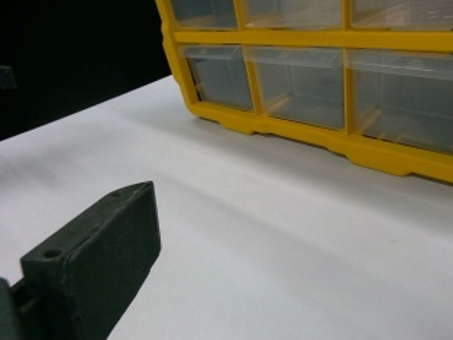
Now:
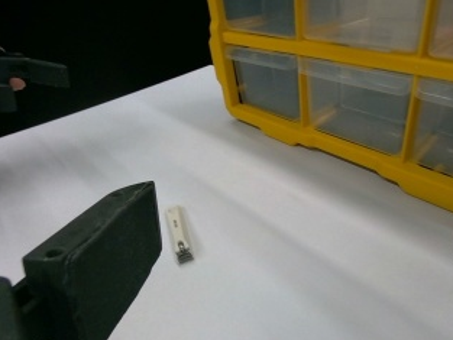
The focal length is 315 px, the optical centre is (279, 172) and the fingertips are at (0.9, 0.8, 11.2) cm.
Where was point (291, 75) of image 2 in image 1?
[240, 66]
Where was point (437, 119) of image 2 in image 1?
[379, 94]
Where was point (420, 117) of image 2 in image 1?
[356, 88]
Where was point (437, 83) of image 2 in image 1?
[364, 52]
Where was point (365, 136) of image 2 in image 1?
[313, 116]
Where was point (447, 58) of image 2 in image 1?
[369, 28]
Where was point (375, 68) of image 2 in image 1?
[310, 47]
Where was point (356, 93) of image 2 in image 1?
[309, 81]
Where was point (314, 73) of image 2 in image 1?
[258, 58]
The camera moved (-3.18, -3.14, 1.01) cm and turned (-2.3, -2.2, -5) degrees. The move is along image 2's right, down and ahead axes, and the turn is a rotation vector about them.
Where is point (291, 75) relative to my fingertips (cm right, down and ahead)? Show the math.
Same point in image 1: (240, 66)
Lens distortion: small
Without the rotation = (240, 66) rotated by (2.3, 2.2, 5) degrees = (262, 50)
Disparity in x = 262 − 291 = -29 px
Pixels from centre = 262 − 279 = -17 px
Depth = (focal length × move right − pixels from centre × move ahead) ÷ disparity = (315 × (-3.18) − (-17) × 1.01) ÷ (-29) = (-1001.7 − (-17.17)) ÷ (-29) = -984.53 ÷ (-29) = 33.9 cm
Right of the camera = (x − centre x) × depth ÷ focal length = (291 − 279) × 33.9 ÷ 315 = 1.3 cm
Down from the camera = (y − centre y) × depth ÷ focal length = (75 − 172) × 33.9 ÷ 315 = -10.4 cm
Offset = (right, down, depth) − fingertips = (1.3, -10.4, 33.9) − (0.9, 0.8, 11.2) = (0.4, -11.2, 22.7) cm
Between the fingers? no
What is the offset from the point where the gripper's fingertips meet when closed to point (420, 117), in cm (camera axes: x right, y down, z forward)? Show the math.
Same point in image 1: (356, 88)
Lens distortion: small
Without the rotation = (356, 88) rotated by (2.3, 2.2, 5) degrees = (378, 81)
Disparity in x = 378 − 420 = -42 px
Pixels from centre = 378 − 279 = 99 px
Depth = (focal length × move right − pixels from centre × move ahead) ÷ disparity = (315 × (-3.18) − 99 × 1.01) ÷ (-42) = (-1001.7 − 99.99) ÷ (-42) = -1101.69 ÷ (-42) = 26.2 cm
Right of the camera = (x − centre x) × depth ÷ focal length = (420 − 279) × 26.2 ÷ 315 = 11.7 cm
Down from the camera = (y − centre y) × depth ÷ focal length = (117 − 172) × 26.2 ÷ 315 = -4.6 cm
Offset = (right, down, depth) − fingertips = (11.7, -4.6, 26.2) − (0.9, 0.8, 11.2) = (10.8, -5.4, 15.0) cm
Between the fingers? no
